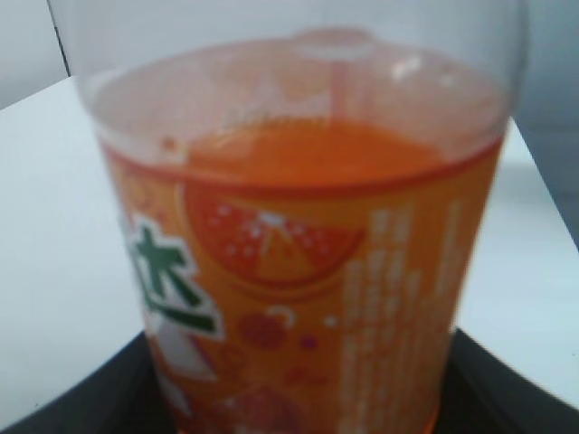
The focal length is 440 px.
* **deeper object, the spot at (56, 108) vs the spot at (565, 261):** the spot at (56, 108)
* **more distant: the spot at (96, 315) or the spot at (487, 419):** the spot at (96, 315)
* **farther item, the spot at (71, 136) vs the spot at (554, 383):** the spot at (71, 136)
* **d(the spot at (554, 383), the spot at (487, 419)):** 0.169 meters
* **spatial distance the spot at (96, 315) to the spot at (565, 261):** 0.282 meters
